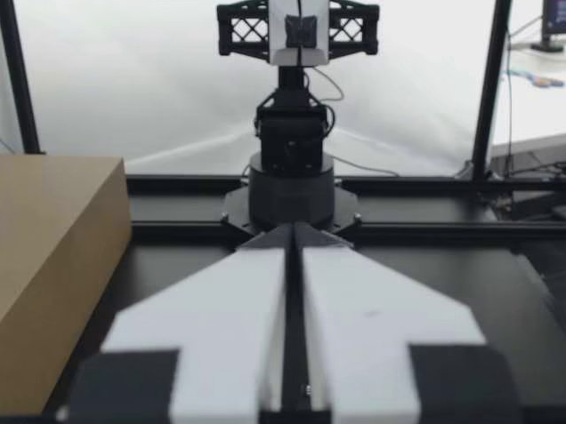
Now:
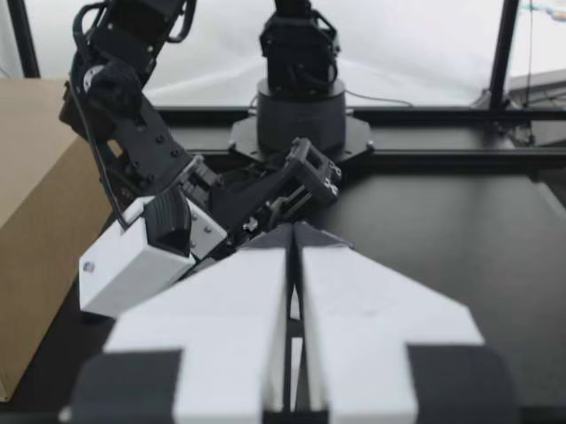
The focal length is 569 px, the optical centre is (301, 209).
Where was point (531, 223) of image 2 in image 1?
[513, 299]
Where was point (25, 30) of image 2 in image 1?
[26, 103]
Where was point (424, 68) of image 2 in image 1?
[410, 138]
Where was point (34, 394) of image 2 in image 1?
out of view
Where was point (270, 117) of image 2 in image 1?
[262, 192]
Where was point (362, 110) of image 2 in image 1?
[350, 180]
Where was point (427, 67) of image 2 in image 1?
[413, 137]
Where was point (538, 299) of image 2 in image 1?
[520, 379]
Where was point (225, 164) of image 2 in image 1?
[215, 235]
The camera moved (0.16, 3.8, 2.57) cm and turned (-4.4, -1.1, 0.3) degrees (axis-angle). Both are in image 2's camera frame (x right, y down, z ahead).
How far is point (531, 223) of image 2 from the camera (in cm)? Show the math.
Match in image 1: (513, 299)
Lens distortion: small
Without the rotation = (513, 299) rotated by (4.4, 1.1, -0.3) degrees = (524, 254)
Parallax in y = 254 - 223 = 31 px
Pixels from centre = 254 - 209 = 45 px
Depth = (focal length * move down - pixels from centre * move ahead) / parallax = (569 * 3.8 - 45 * 2.57) / 31 = (2162.2 - 115.65) / 31 = 2046.55 / 31 = 66.0 cm
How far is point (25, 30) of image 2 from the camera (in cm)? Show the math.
Match in image 1: (26, 103)
Lens distortion: small
Without the rotation = (26, 103) rotated by (4.4, 1.1, -0.3) degrees = (34, 60)
Parallax in y = 60 - 30 = 30 px
Pixels from centre = 60 - 209 = -149 px
Depth = (focal length * move down - pixels from centre * move ahead) / parallax = (569 * 3.8 - (-149) * 2.57) / 30 = (2162.2 - (-382.93)) / 30 = 2545.13 / 30 = 84.8 cm
